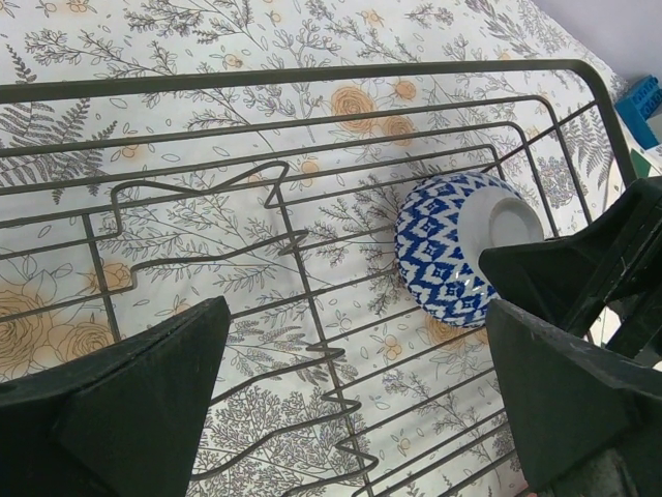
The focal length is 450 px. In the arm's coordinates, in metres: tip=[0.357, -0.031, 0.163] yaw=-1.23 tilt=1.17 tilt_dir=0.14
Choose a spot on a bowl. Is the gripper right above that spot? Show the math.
Bowl: pixel (465, 214)
Spot straight below the gripper: (253, 336)
Offset right in the image ~ 0.115 m
Offset up in the image ~ 0.076 m
Image right, in the arm's axes = (cos(yaw), sin(yaw)) = (cos(-1.23), sin(-1.23)) = (0.334, -0.942)
Image up, in the arm's axes = (-sin(yaw), cos(yaw)) = (0.942, 0.334)
Move = offset right * image right + offset up * image up = 0.115 * (0.334, -0.942) + 0.076 * (0.942, 0.334) = (0.110, -0.083) m
Target = tip + move = (0.357, -0.031) + (0.110, -0.083) = (0.467, -0.114) m
Distance to move = sqrt(0.110**2 + (-0.083)**2) = 0.138 m
Lined up (within 0.02 m)? 0.138 >= 0.02, so no
